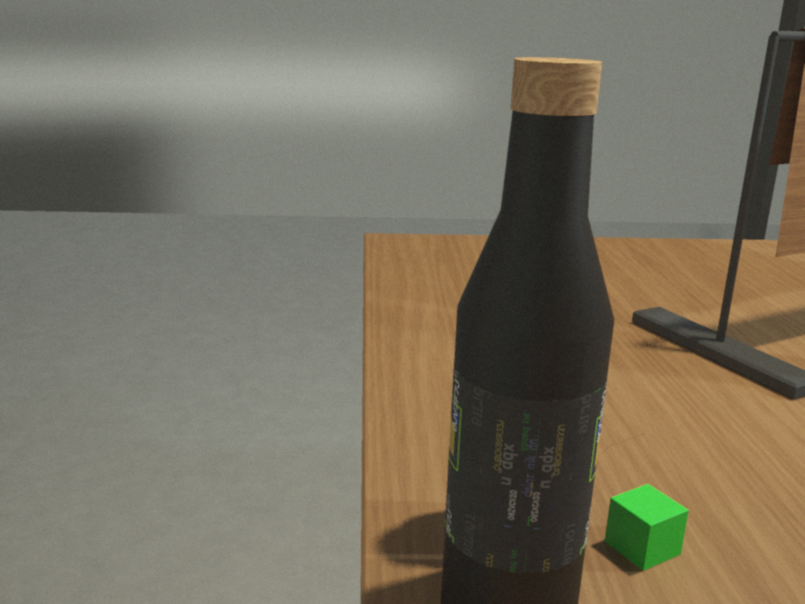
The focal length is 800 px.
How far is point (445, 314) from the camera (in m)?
0.694
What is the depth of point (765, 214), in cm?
266.7
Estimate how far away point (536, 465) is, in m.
0.298
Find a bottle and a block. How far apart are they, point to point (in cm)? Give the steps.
Bottle: pixel (531, 359), depth ≈ 28.4 cm
Block: pixel (645, 526), depth ≈ 37.4 cm
Gap in the image plane ≈ 10.8 cm
Depth gap = 37.4 − 28.4 = 9.0 cm
Straight-line distance = √(gap in the image plane² + depth gap²) = √(10.8² + 9.0²) = 14.1 cm
